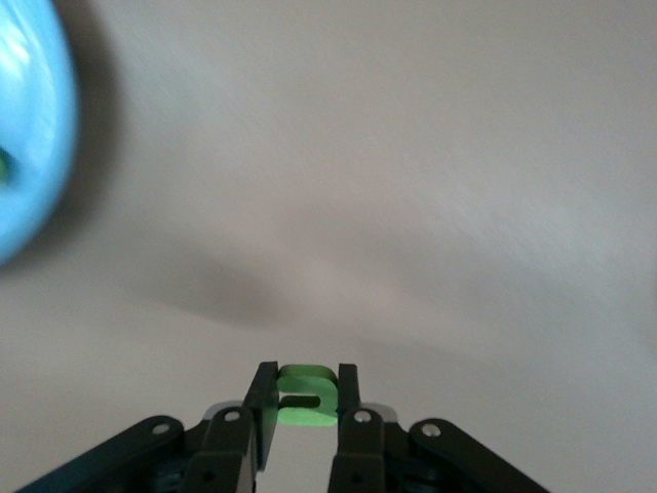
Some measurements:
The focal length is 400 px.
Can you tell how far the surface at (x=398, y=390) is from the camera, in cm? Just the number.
24.2
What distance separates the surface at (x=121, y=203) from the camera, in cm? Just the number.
21.3
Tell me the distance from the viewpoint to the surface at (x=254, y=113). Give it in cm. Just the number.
20.6
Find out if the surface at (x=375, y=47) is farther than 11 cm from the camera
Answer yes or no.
Yes
